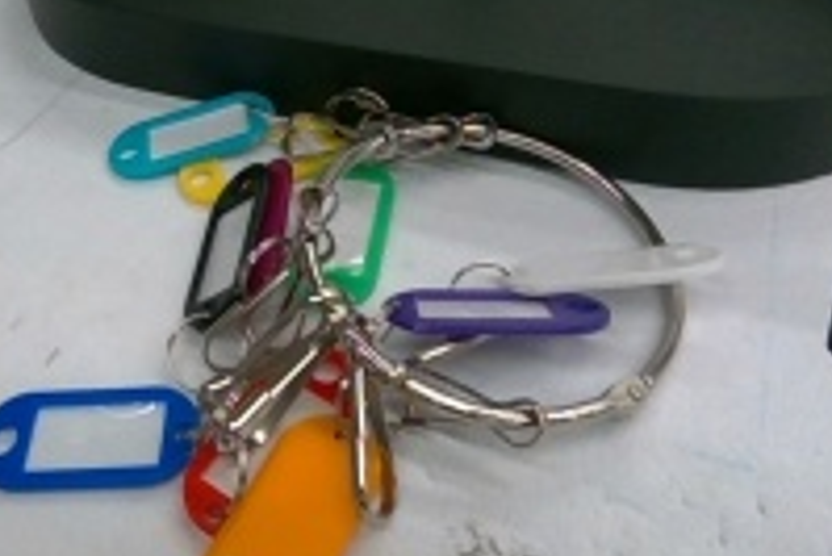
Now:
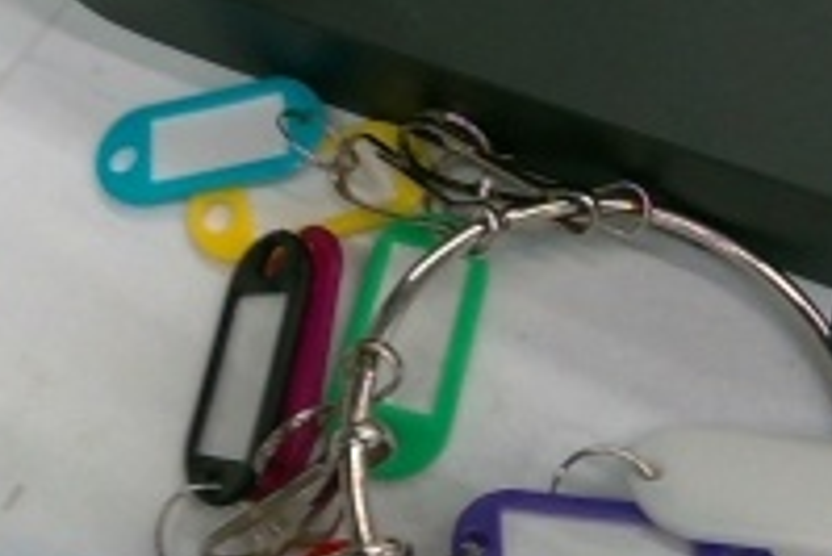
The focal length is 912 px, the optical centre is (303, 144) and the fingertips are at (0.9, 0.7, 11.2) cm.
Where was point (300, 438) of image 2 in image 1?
[271, 256]
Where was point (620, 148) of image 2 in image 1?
[474, 92]
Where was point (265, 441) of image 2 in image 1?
[245, 266]
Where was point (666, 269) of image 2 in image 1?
[520, 182]
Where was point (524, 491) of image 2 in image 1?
[431, 289]
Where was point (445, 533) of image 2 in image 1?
[376, 308]
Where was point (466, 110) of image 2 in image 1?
[371, 84]
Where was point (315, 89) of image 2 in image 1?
[268, 97]
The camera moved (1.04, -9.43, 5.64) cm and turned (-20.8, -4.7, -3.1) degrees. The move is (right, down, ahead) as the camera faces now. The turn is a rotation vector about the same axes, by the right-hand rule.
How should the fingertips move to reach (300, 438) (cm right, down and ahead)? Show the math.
Match in image 1: (271, 256)
Lens distortion: small
Corrected for the turn = (271, 256) rotated by (20.8, 4.7, 3.1) degrees = (350, -80)
Parallax in y = -80 - 438 = -518 px
Pixels from centre = -80 - 144 = -224 px
Depth = (focal length · move down - pixels from centre · move ahead) / parallax = (912 · (-9.43) - (-224) · 5.64) / (-518) = (-8600.16 - (-1263.36)) / (-518) = -7336.8 / (-518) = 14.2 cm
Right of the camera = (x - centre x) · depth / focal length = (300 - 303) · 14.2 / 912 = 0.0 cm
Down from the camera = (y - centre y) · depth / focal length = (438 - 144) · 14.2 / 912 = 4.6 cm
From the fingertips = (right, down, depth) - fingertips = (0.0, 4.6, 14.2) - (0.9, 0.7, 11.2) = (-0.9, 3.9, 3.0) cm
Would the fingertips close on that exact spot? no
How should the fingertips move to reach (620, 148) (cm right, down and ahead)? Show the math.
Match in image 1: (474, 92)
Lens distortion: small
Corrected for the turn = (474, 92) rotated by (20.8, 4.7, 3.1) degrees = (586, -255)
Parallax in y = -255 - 148 = -403 px
Pixels from centre = -255 - 144 = -399 px
Depth = (focal length · move down - pixels from centre · move ahead) / parallax = (912 · (-9.43) - (-399) · 5.64) / (-403) = (-8600.16 - (-2250.36)) / (-403) = -6349.8 / (-403) = 15.8 cm
Right of the camera = (x - centre x) · depth / focal length = (620 - 303) · 15.8 / 912 = 5.5 cm
Down from the camera = (y - centre y) · depth / focal length = (148 - 144) · 15.8 / 912 = 0.1 cm
From the fingertips = (right, down, depth) - fingertips = (5.5, 0.1, 15.8) - (0.9, 0.7, 11.2) = (4.6, -0.6, 4.6) cm
Would the fingertips close on that exact spot? no
